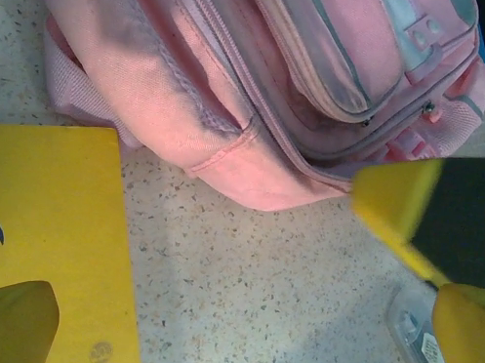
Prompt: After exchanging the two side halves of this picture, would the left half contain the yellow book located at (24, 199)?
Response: no

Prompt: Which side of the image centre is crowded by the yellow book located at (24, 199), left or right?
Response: left

